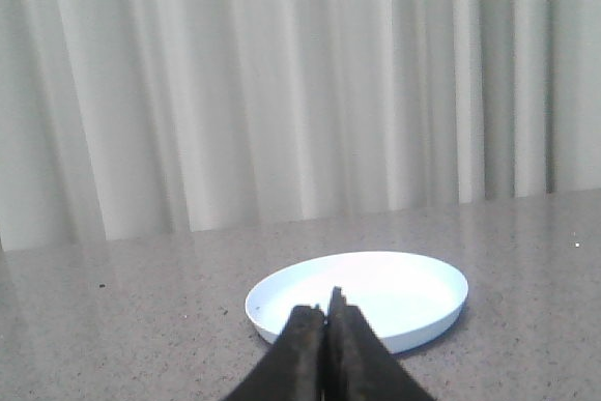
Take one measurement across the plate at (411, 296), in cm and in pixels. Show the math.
Actual span: about 18.5 cm
Edge pixels: (250, 290), (463, 308)
Apparent span = sqrt((463 - 250)^2 + (308 - 290)^2) = 214 px
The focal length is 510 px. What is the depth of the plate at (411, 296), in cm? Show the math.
Distance from the camera = focal length * actual span / apparent span = 510 * 18.5 / 214 = 44.1 cm
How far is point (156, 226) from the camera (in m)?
0.785
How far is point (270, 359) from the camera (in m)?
0.093
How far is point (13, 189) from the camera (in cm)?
74.4
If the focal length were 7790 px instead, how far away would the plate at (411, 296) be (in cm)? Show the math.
Distance from the camera = focal length * actual span / apparent span = 7790 * 18.5 / 214 = 673.4 cm
